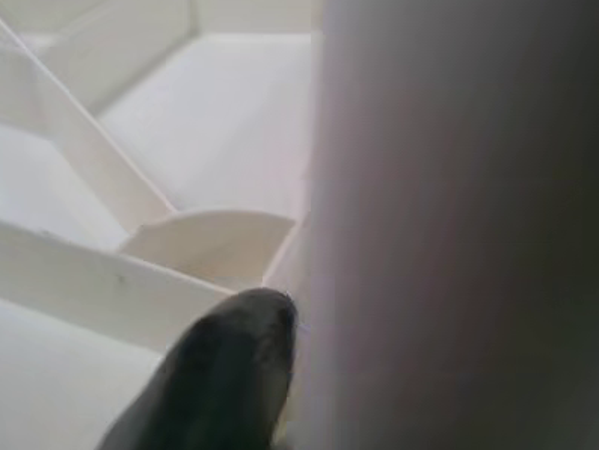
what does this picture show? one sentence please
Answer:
a close-up of a white container split into sections by thin walls, with a dark rounded fingertip-like thing in front and a blurry grey shape covering the right side.
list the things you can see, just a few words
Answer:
white divided tray, dark gripper-like tip, blurry grey surface
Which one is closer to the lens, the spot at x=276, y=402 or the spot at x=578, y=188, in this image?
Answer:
the spot at x=578, y=188
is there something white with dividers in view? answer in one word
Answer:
yes
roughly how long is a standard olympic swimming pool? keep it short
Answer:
50 metres
